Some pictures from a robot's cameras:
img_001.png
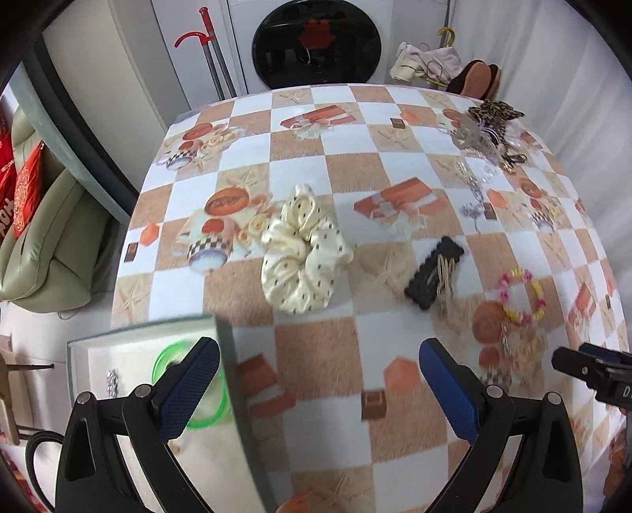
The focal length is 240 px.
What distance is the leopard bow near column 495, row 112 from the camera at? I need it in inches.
around 11.0 inches
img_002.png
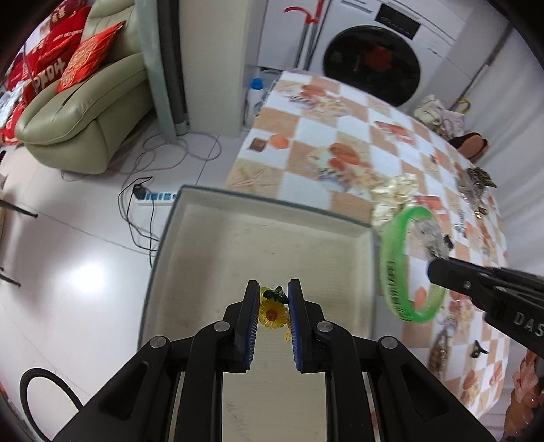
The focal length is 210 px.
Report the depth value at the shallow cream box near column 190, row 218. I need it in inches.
around 8.5 inches
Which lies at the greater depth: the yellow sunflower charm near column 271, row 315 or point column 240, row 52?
point column 240, row 52
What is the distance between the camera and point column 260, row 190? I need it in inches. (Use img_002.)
around 9.7 inches
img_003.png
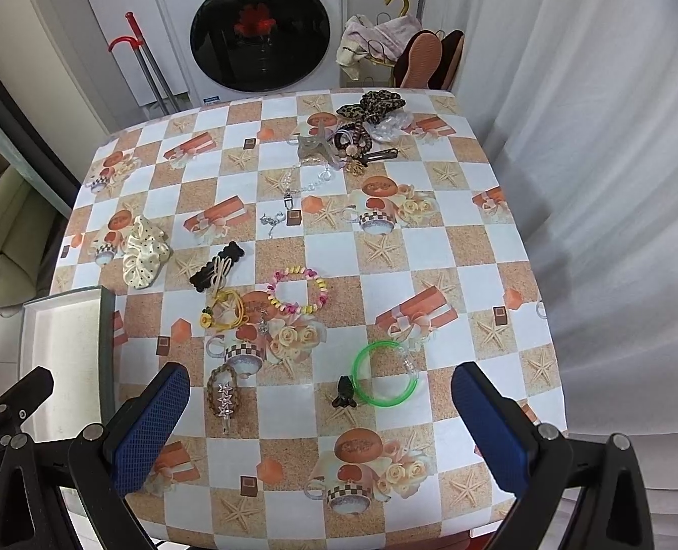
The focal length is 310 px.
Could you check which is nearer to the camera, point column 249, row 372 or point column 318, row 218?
point column 249, row 372
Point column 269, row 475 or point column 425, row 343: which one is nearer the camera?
point column 269, row 475
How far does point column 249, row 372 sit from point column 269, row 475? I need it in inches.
around 4.9 inches
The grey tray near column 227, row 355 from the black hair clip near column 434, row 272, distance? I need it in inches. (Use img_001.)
around 7.4 inches
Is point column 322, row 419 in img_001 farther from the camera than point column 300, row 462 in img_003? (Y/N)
N
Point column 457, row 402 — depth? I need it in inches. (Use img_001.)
around 2.6 inches
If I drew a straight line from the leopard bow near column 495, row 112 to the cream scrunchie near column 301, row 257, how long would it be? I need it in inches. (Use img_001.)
around 17.2 inches
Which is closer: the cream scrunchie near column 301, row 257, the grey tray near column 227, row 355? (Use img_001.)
the grey tray
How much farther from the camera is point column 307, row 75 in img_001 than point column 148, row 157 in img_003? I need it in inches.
9.7 inches
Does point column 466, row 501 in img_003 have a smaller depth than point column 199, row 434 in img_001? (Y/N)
N
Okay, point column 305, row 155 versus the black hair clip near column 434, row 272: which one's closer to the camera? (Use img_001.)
the black hair clip near column 434, row 272
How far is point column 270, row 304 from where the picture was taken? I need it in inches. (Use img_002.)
around 4.8 inches
